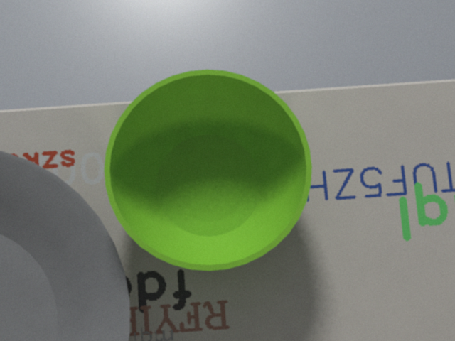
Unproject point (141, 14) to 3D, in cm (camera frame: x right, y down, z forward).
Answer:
(-12.1, -22.0, 164.6)

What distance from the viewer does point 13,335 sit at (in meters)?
0.640

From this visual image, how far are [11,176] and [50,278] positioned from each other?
0.199 feet

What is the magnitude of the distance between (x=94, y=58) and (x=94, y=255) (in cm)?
101.9

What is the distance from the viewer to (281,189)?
0.650 metres

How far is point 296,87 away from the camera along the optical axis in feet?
5.321

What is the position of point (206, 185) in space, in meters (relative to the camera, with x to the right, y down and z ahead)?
(-0.012, 0.009, 0.662)

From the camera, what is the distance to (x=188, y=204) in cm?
65.9

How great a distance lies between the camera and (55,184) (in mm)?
641

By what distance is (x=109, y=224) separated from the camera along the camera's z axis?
25.99 inches

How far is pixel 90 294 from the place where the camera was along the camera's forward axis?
0.637 m

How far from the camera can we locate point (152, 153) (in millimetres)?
660

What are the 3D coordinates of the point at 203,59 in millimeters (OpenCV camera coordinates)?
(-33, -155, 1631)

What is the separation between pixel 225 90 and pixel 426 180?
5.00 inches

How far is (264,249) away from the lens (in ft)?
2.010

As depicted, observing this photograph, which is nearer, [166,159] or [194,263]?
[194,263]

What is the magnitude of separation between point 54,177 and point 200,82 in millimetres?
96

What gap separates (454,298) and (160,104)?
0.197m

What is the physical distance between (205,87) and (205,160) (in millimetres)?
45
